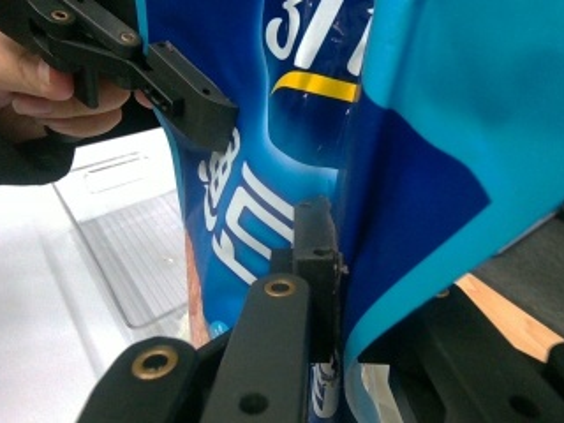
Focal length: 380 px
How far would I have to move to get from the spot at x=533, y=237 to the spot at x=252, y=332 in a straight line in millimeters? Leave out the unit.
1773
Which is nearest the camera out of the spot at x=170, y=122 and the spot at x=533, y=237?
spot at x=170, y=122
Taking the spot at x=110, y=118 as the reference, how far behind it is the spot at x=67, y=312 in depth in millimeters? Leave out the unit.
178
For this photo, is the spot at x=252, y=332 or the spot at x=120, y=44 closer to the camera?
spot at x=252, y=332
